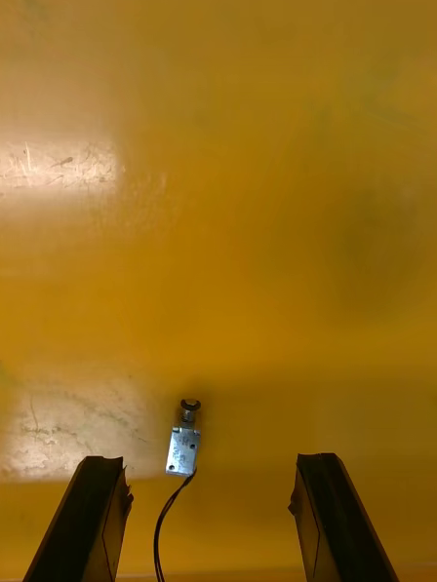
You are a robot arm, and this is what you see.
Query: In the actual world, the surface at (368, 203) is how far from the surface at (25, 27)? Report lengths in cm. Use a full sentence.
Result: A string stretched from the surface at (368, 203) to the surface at (25, 27) would measure 11.2 cm.
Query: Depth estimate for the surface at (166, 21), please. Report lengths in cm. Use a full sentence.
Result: Judging by eye, the surface at (166, 21) is 10.5 cm from the camera.
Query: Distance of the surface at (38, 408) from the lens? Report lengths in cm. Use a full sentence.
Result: The distance between the lens and the surface at (38, 408) is 13.8 cm.
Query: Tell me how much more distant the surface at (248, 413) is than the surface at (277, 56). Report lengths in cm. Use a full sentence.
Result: The depth of the surface at (248, 413) minus the depth of the surface at (277, 56) comes out to 3.3 cm.
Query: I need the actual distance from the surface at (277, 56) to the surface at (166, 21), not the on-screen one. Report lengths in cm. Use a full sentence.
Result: The distance from the surface at (277, 56) to the surface at (166, 21) is 3.3 cm.
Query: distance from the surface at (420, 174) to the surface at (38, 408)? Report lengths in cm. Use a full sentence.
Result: The actual distance between the surface at (420, 174) and the surface at (38, 408) is close to 15.2 cm.
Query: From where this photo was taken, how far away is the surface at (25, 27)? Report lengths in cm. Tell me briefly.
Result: The surface at (25, 27) sits 10.4 cm from the camera.
